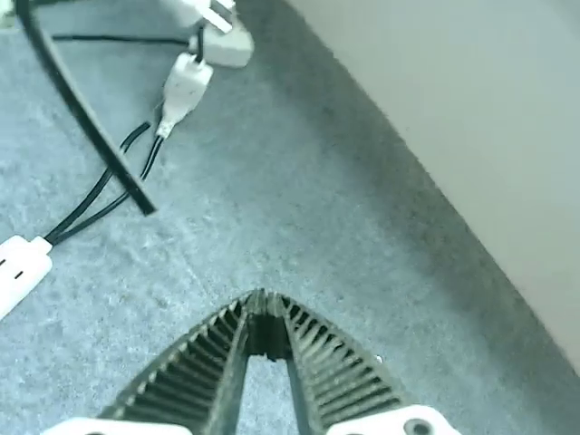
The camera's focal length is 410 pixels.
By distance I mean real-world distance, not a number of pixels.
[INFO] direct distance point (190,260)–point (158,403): 25 cm
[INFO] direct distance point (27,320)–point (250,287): 16 cm
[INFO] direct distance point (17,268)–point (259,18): 34 cm
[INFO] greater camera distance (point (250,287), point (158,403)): Point (250,287)
